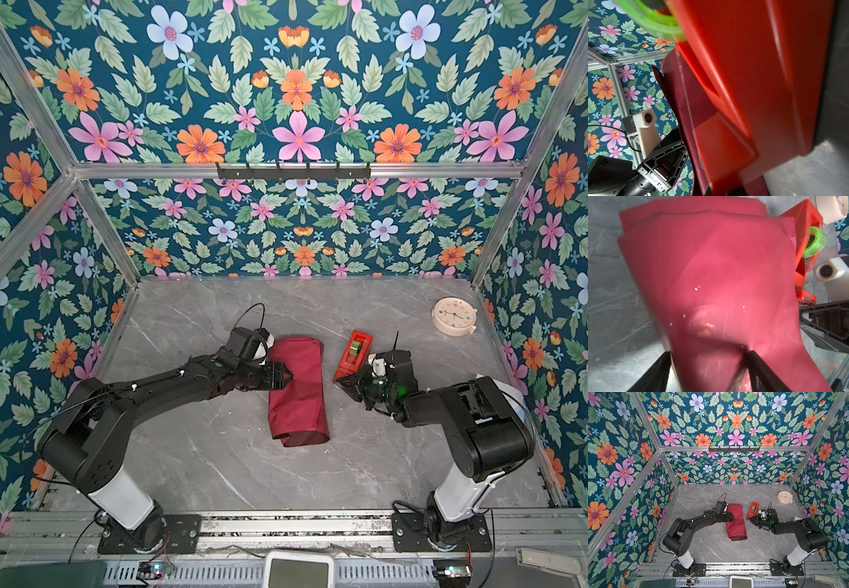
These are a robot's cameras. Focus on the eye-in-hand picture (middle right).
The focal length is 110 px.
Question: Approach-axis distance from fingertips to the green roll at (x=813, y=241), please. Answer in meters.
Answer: Around 0.113m forward.

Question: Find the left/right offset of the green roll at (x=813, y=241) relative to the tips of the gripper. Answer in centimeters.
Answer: About 15.4cm right.

